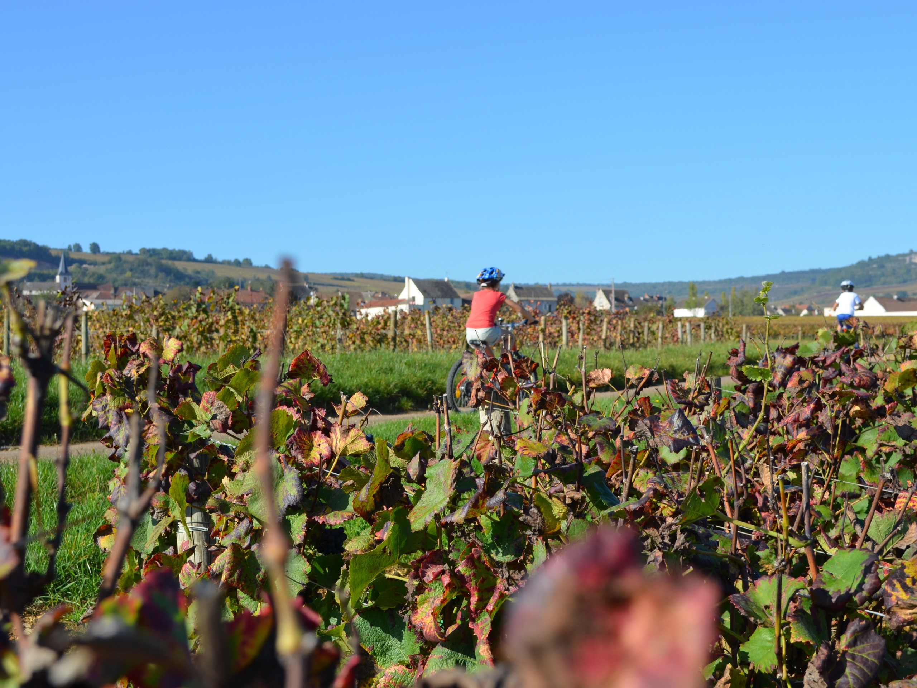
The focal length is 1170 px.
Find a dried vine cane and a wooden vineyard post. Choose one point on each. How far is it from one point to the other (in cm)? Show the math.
Dried vine cane: at (62, 454), depth ≈ 292.6 cm
Wooden vineyard post: at (196, 519), depth ≈ 349.9 cm
Difference in the image plane ≈ 32.2 cm
Depth difference = 349.9 - 292.6 = 57.3 cm
Total distance = sqrt(difference in the image plane^2 + depth difference^2) = sqrt(32.2^2 + 57.3^2) = 65.7 cm
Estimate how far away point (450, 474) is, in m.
3.307
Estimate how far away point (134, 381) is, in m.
3.556
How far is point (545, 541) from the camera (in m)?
3.319
